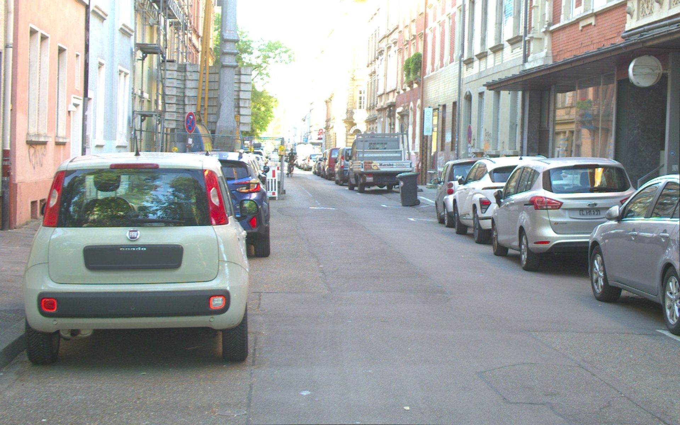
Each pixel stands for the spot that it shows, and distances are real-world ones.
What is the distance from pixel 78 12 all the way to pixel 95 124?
11.3ft

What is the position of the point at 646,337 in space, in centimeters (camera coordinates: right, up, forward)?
(278, -116, 1092)

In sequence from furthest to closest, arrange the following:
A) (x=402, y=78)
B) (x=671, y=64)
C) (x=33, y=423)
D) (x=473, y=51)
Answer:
1. (x=402, y=78)
2. (x=473, y=51)
3. (x=671, y=64)
4. (x=33, y=423)

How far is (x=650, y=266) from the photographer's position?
11918 mm

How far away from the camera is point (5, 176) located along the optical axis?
66.1 feet

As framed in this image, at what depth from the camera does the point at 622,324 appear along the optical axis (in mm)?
11852

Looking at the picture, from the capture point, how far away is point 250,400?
7829 millimetres

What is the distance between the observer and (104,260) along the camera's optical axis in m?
8.44

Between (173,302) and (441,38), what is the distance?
51.4 metres

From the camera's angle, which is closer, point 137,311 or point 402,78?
point 137,311

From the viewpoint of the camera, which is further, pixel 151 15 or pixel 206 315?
pixel 151 15

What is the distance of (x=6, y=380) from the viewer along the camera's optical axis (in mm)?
8287

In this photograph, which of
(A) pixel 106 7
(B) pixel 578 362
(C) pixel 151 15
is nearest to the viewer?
(B) pixel 578 362

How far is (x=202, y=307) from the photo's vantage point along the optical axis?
8418 millimetres

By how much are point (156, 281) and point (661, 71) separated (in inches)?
601

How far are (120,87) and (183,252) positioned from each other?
25454mm

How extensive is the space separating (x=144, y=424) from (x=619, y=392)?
3.25m

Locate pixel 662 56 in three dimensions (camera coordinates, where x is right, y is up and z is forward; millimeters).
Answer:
(5844, 2712, 21828)

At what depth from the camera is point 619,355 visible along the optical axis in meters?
9.88

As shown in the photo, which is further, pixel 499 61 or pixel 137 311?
pixel 499 61

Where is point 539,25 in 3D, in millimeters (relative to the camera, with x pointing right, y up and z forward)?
(5975, 5370, 35866)

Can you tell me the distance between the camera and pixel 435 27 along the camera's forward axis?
5969 cm

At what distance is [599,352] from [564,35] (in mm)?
23769
